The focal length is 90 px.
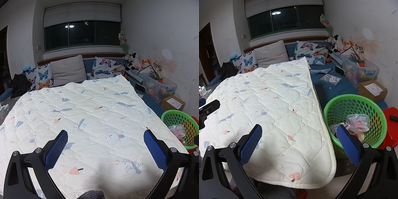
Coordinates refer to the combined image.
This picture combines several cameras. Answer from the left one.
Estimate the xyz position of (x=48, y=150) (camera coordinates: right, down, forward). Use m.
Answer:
(-0.046, 0.044, 0.066)

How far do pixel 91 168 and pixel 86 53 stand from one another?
230.6 centimetres

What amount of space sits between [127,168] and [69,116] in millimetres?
279

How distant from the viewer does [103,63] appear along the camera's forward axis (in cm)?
156.7

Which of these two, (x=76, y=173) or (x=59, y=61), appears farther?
(x=59, y=61)

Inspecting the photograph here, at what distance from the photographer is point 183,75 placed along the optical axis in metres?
0.733

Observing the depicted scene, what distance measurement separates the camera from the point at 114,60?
5.289 ft

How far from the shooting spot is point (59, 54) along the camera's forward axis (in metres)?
2.021

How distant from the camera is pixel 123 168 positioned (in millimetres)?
183

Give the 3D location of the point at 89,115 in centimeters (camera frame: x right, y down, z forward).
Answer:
(-4.1, 6.1, 36.6)

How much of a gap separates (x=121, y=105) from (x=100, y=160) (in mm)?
258

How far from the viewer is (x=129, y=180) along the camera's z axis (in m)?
0.151

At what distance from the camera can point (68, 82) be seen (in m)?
1.498

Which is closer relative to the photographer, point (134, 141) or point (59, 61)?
point (134, 141)

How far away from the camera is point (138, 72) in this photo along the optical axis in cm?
140.3

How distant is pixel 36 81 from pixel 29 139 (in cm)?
151.1

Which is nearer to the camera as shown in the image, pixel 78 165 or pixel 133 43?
pixel 78 165
